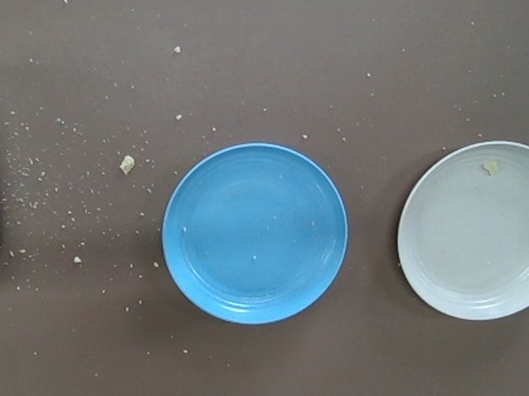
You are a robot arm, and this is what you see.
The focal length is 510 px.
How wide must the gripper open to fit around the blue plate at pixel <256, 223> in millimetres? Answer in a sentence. That'd be about 197 millimetres.
